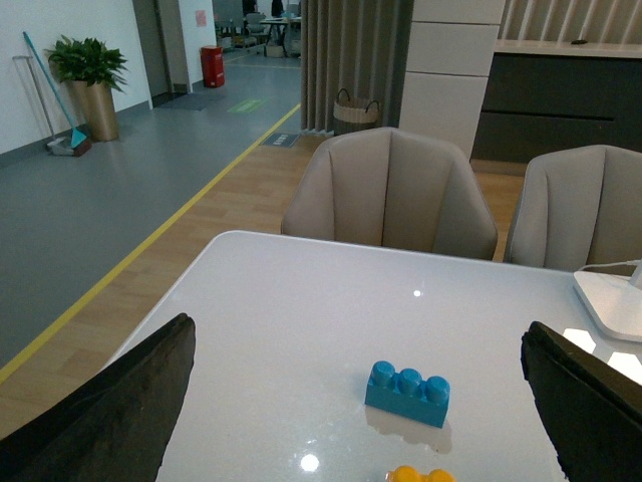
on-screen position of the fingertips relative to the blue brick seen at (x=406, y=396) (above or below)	above
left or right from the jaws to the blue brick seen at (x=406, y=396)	right
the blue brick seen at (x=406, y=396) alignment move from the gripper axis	90 mm to the right and 304 mm down
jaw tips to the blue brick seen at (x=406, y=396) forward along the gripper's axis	229 mm
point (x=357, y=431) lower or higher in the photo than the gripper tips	lower
